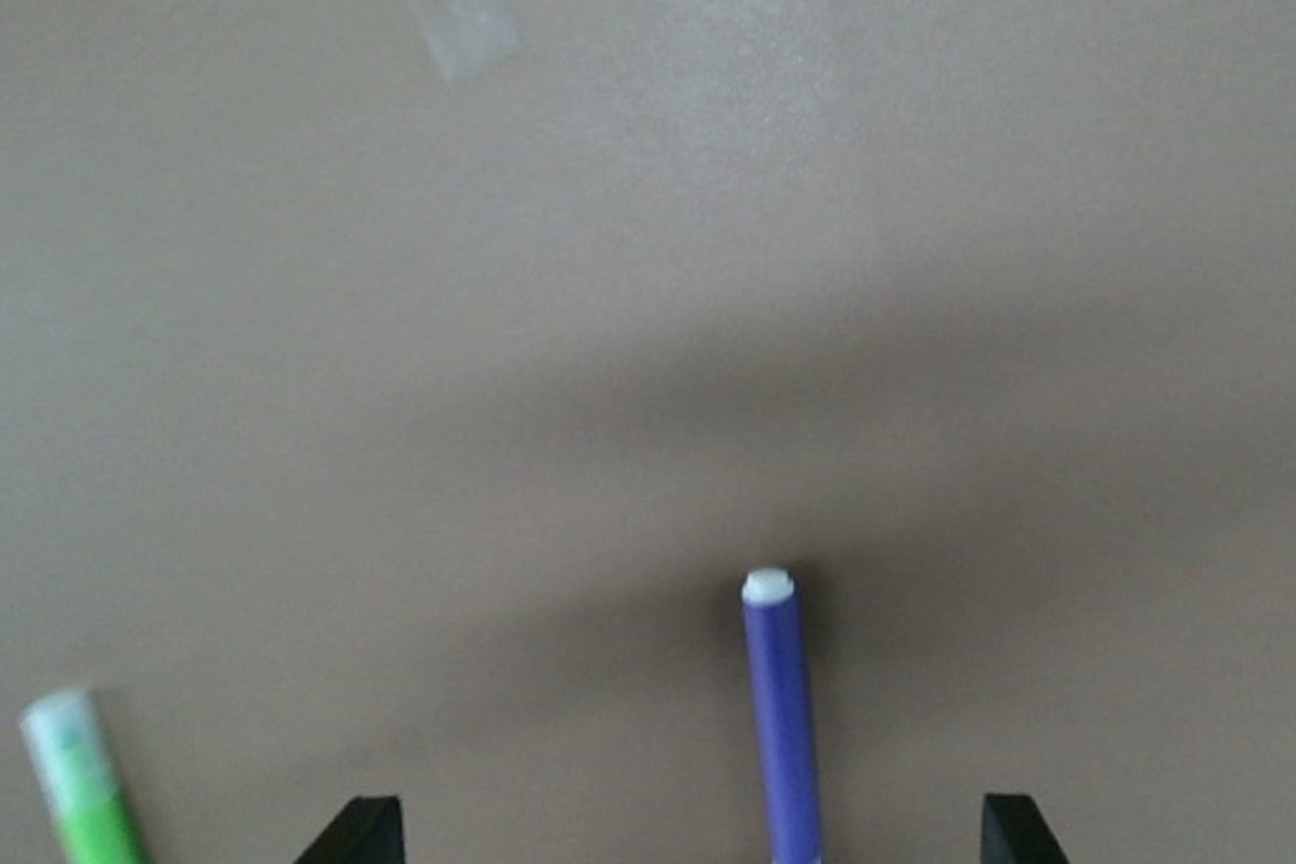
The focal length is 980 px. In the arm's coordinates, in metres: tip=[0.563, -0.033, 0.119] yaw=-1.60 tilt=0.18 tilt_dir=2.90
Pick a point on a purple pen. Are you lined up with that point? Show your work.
Purple pen: pixel (766, 589)
Going straight down, the gripper lands at: (736, 545)
Error right in the picture ≈ 0.009 m
Error up in the picture ≈ -0.011 m
Picture right, in the arm's axes = (cos(yaw), sin(yaw)) = (cos(-1.60), sin(-1.60)) = (-0.029, -1.000)
Picture up, in the arm's axes = (-sin(yaw), cos(yaw)) = (1.000, -0.029)
Move = error right · picture right + error up · picture up = 0.009 · (-0.029, -1.000) + (-0.011) · (1.000, -0.029) = (-0.011, -0.009) m
New position = tip + move = (0.563, -0.033) + (-0.011, -0.009) = (0.552, -0.042) m
Distance to move = √((-0.011)² + (-0.009)²) = 0.014 m
Lined up (within 0.02 m)? 0.014 < 0.02, so yes
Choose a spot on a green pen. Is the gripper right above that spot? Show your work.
Green pen: pixel (87, 804)
Going straight down, the gripper lands at: (736, 545)
Error right in the picture ≈ -0.206 m
Error up in the picture ≈ -0.080 m
Picture right, in the arm's axes = (cos(yaw), sin(yaw)) = (cos(-1.60), sin(-1.60)) = (-0.029, -1.000)
Picture up, in the arm's axes = (-sin(yaw), cos(yaw)) = (1.000, -0.029)
Move = error right · picture right + error up · picture up = -0.206 · (-0.029, -1.000) + (-0.080) · (1.000, -0.029) = (-0.074, 0.208) m
New position = tip + move = (0.563, -0.033) + (-0.074, 0.208) = (0.489, 0.175) m
Distance to move = √((-0.074)² + 0.208²) = 0.221 m
Lined up (within 0.02 m)? 0.221 ≥ 0.02, so no
